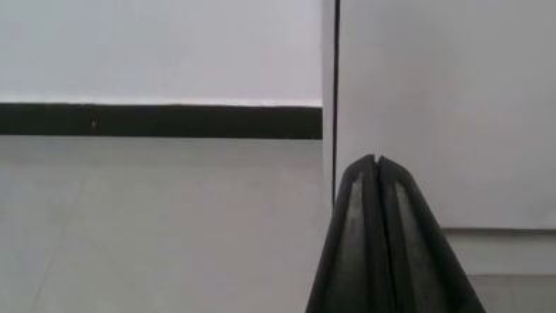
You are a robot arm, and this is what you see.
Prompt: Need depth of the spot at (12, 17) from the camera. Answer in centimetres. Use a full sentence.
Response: The distance from the camera to the spot at (12, 17) is 58.0 cm.

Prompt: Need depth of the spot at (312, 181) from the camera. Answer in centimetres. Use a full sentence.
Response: The distance from the camera to the spot at (312, 181) is 62.9 cm.

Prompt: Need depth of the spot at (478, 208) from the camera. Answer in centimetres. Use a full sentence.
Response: The distance from the camera to the spot at (478, 208) is 41.0 cm.

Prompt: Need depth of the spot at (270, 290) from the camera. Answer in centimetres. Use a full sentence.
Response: The distance from the camera to the spot at (270, 290) is 53.9 cm.

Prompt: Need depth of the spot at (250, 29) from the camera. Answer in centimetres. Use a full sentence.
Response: The distance from the camera to the spot at (250, 29) is 55.8 cm.

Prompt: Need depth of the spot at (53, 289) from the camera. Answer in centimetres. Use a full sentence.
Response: The distance from the camera to the spot at (53, 289) is 56.5 cm.

